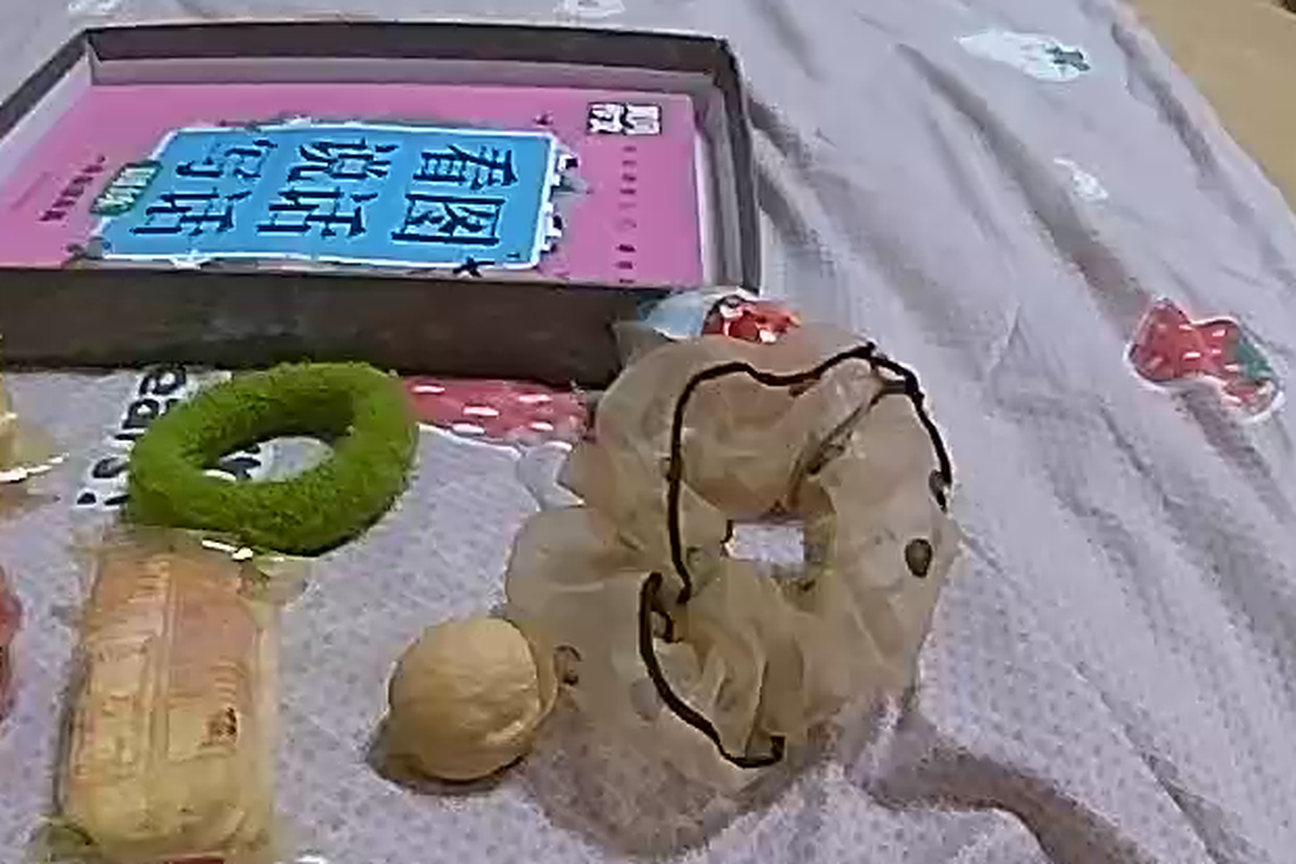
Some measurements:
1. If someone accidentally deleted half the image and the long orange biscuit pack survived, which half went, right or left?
right
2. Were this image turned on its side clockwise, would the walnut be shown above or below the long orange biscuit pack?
below
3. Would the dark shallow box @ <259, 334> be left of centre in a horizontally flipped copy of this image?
no
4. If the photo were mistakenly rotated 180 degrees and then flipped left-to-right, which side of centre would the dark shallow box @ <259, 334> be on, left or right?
left
